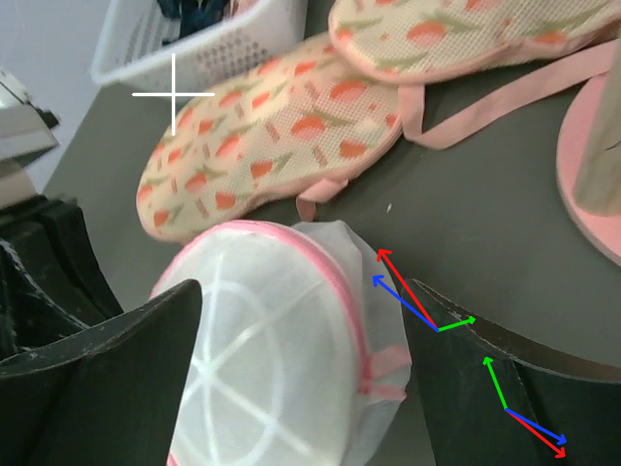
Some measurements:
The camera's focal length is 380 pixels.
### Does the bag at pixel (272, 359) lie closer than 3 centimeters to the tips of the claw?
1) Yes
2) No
2) No

